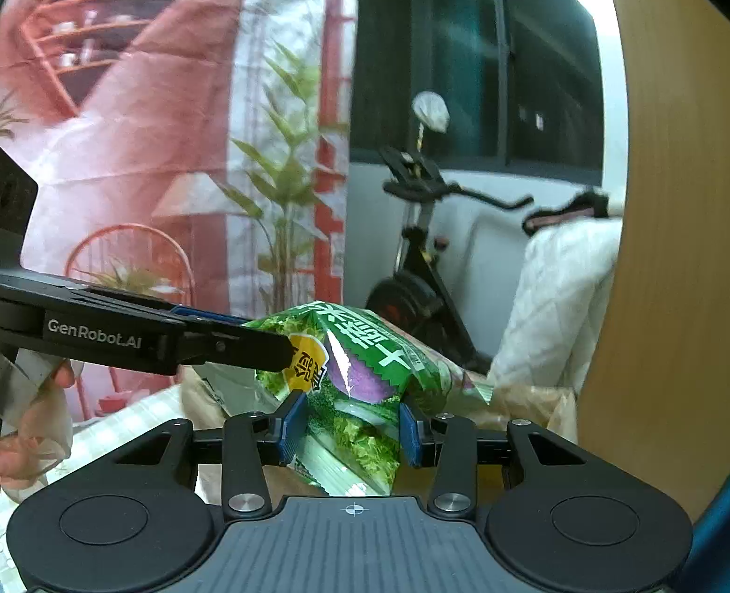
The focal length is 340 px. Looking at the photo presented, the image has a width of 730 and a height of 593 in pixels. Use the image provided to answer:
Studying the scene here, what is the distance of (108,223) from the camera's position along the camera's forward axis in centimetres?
77.7

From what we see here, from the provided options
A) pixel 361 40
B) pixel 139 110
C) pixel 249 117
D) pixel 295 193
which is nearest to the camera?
pixel 139 110

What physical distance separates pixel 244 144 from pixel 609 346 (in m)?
1.02

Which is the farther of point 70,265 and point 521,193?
point 521,193

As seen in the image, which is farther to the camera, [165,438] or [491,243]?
[491,243]

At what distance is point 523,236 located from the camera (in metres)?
1.17

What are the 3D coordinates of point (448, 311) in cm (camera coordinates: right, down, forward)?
(30.9, 5.4, 127.4)

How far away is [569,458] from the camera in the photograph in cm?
6.8

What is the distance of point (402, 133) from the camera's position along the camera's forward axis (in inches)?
67.15

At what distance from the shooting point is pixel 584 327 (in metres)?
0.60

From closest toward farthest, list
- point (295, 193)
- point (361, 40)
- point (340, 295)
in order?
point (295, 193) < point (340, 295) < point (361, 40)

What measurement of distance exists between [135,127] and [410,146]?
1.32m

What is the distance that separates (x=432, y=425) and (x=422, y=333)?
1.26 m

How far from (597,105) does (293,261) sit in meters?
1.36

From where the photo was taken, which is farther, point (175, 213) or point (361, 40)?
point (361, 40)

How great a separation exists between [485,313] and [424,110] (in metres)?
1.02

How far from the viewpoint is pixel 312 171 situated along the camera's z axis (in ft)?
3.50

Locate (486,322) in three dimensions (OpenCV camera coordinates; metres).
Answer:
(0.491, 0.101, 1.356)

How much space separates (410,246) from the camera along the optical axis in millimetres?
1309

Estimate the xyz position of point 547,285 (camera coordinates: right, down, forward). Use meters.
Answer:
(0.378, -0.027, 0.657)

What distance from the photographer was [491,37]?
1.30m

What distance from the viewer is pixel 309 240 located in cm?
113.8

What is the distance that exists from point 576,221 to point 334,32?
3.178ft
